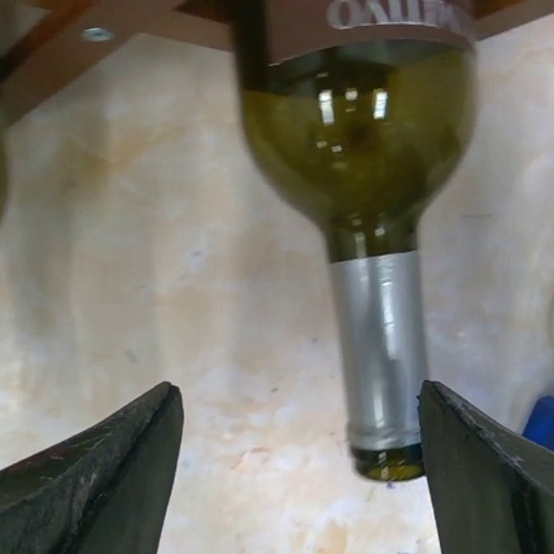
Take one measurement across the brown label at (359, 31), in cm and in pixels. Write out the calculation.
Physical size ≈ 5.7 cm
Opposite edges: (269, 31), (472, 31)
Size in pixels = 472 - 269 = 203 px
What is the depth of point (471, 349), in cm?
25.8
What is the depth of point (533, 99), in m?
0.25
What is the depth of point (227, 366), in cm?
25.8
